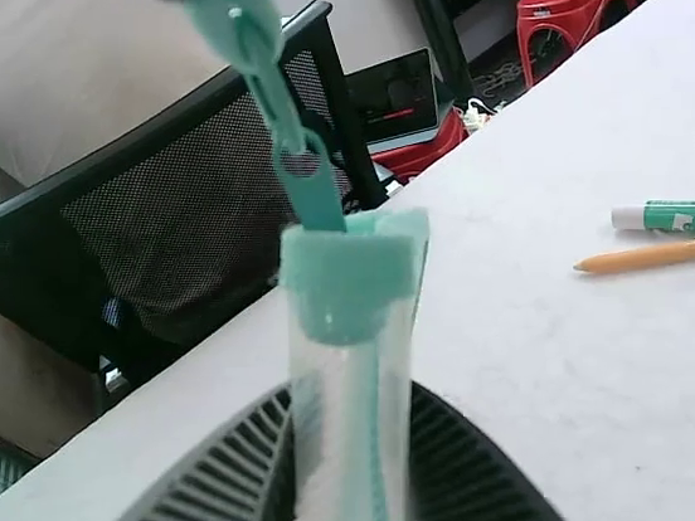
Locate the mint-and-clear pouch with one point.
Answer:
(350, 351)

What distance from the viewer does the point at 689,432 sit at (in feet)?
0.846

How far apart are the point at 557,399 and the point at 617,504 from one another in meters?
0.066

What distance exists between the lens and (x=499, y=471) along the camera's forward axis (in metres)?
0.118

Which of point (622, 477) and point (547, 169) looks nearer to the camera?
point (622, 477)

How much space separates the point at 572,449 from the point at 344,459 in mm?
197

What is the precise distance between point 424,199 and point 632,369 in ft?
0.883

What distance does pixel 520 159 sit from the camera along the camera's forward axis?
19.33 inches

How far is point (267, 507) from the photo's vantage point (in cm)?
11.1

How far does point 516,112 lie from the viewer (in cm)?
55.4

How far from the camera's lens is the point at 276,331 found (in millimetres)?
504

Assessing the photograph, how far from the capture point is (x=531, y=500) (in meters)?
0.110

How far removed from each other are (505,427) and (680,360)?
0.096 metres

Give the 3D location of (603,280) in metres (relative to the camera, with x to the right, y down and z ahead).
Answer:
(0.159, 0.012, 0.348)

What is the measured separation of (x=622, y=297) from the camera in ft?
1.087

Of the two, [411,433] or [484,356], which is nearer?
[411,433]

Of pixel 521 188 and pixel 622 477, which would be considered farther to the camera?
pixel 521 188

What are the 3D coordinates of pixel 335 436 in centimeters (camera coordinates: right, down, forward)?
(-0.3, 4.1, 13.1)
